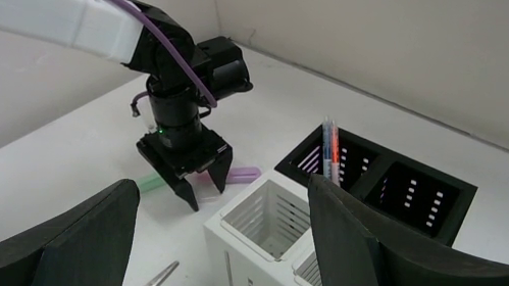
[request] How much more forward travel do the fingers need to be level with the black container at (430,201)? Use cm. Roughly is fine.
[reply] 15
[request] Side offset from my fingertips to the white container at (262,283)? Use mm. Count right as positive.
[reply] 30
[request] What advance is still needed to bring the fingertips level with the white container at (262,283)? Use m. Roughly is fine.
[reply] 0.05
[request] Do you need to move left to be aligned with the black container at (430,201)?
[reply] no
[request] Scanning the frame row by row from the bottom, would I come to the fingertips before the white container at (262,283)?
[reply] no
